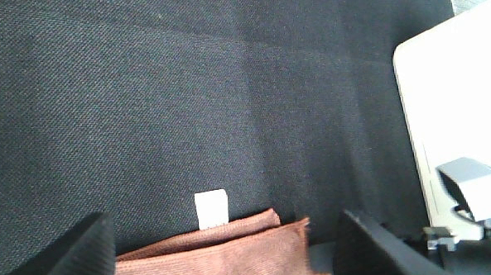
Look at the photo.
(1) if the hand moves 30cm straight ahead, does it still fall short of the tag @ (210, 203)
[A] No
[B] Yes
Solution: [A]
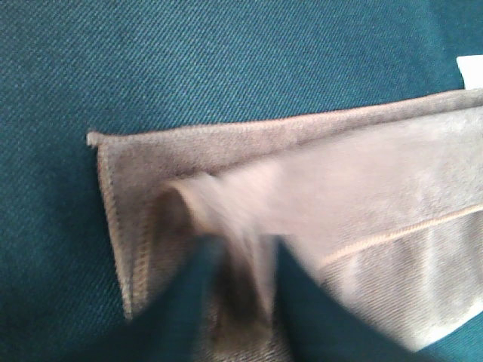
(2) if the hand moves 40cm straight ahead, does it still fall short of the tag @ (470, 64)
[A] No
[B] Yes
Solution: [A]
